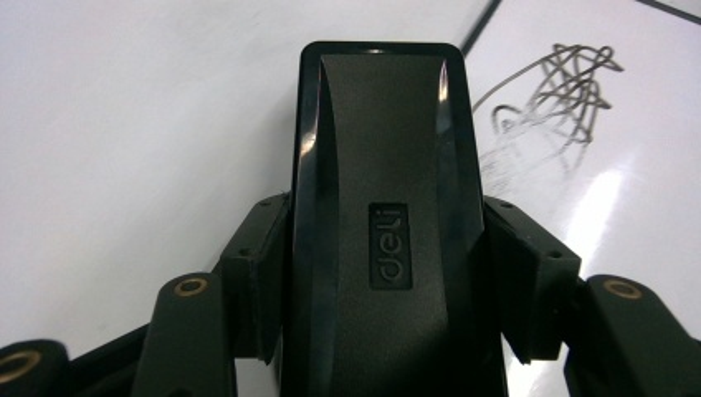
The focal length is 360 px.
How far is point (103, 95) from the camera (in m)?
0.146
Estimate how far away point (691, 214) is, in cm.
12.0
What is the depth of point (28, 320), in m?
0.116
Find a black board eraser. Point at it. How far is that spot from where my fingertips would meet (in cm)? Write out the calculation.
Where the fingertips would meet: at (381, 222), depth ≈ 11.4 cm
Black board eraser: at (384, 215), depth ≈ 7.9 cm
Ahead = object depth − fingertip depth = 7.9 − 11.4 = -3.5 cm
Right of the fingertips ≈ -0.2 cm
Down from the fingertips ≈ -0.4 cm
Total distance = √(ahead² + right² + down²) = √((-3.5)² + (-0.2)² + (-0.4)²) = 3.5 cm
